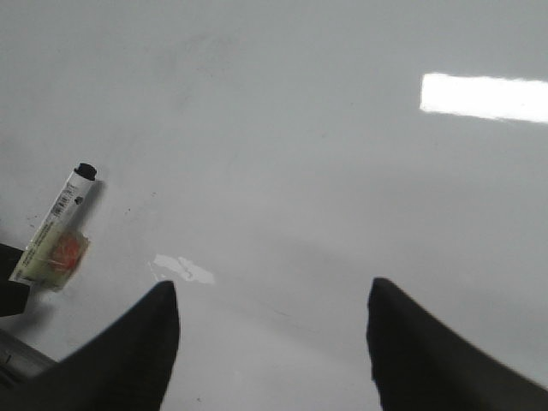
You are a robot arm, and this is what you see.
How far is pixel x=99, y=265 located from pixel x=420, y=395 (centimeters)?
Roughly 28.1 centimeters.
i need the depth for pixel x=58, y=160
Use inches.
I'd say 13.7 inches.
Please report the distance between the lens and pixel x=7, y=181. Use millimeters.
Estimated at 364 millimeters.
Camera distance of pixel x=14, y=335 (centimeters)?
Maybe 32.5 centimeters.
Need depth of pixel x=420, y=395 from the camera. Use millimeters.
Close to 82 millimeters.
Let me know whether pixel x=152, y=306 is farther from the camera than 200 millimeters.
no
